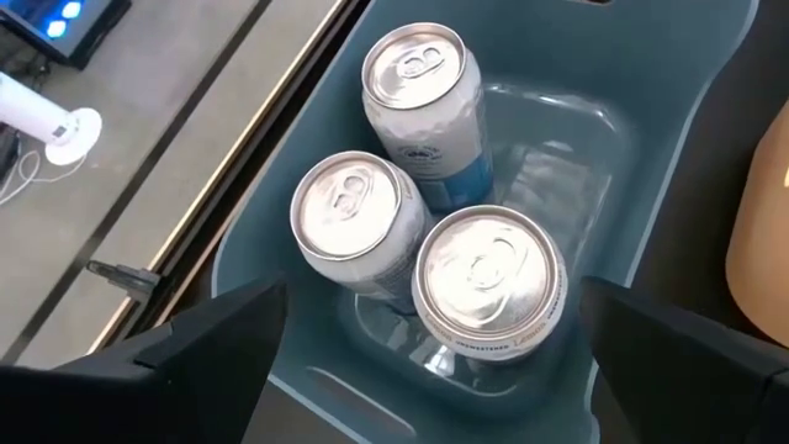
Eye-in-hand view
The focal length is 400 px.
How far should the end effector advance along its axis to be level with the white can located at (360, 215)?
Approximately 7.5 cm.
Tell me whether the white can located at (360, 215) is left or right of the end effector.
For the white can located at (360, 215), it's left.
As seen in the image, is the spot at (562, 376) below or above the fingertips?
The spot at (562, 376) appears below the fingertips in the image.
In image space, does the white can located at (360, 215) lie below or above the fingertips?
In the 2D image, the white can located at (360, 215) is above the fingertips.
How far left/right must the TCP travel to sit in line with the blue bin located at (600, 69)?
Maybe 12.6 cm right.
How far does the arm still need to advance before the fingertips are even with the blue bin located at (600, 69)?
Looks like 19.1 cm.
